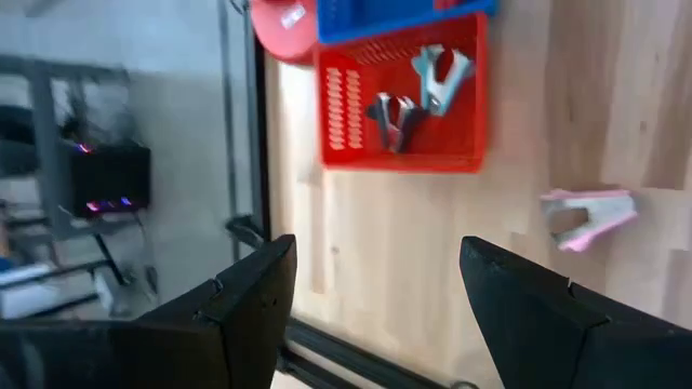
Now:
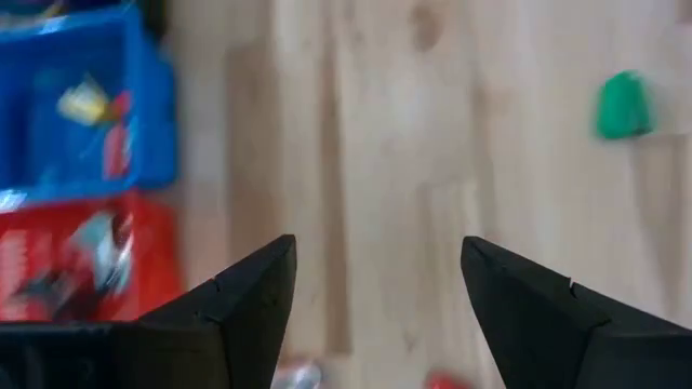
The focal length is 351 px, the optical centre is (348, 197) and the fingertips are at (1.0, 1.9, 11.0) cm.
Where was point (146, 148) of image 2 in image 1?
out of view
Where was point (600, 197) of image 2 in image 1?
out of view
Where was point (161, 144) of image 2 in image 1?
out of view
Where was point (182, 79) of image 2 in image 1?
out of view
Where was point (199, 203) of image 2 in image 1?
[516, 38]
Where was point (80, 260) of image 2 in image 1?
[409, 91]
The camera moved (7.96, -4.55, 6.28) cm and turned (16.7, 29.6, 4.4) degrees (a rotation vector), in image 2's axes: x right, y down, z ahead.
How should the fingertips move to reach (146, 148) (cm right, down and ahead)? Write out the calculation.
Same point in image 1: out of view, so can't triangulate
Depth ≈ 21.5 cm
Right of the camera = (x - centre x) × depth / focal length = (146 - 348) × 21.5 / 351 = -12.4 cm
Down from the camera = (y - centre y) × depth / focal length = (148 - 197) × 21.5 / 351 = -3.0 cm
Offset = (right, down, depth) - fingertips = (-12.4, -3.0, 21.5) - (1.0, 1.9, 11.0) = (-13.4, -4.9, 10.5) cm
Between the fingers? no
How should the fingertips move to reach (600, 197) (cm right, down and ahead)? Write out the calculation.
Same point in image 1: out of view, so can't triangulate
Depth ≈ 22.5 cm
Right of the camera ≈ 16.4 cm
Down from the camera ≈ 0.0 cm
Offset = (right, down, depth) - fingertips = (16.4, 0.0, 22.5) - (1.0, 1.9, 11.0) = (15.4, -1.9, 11.5) cm
Between the fingers? no
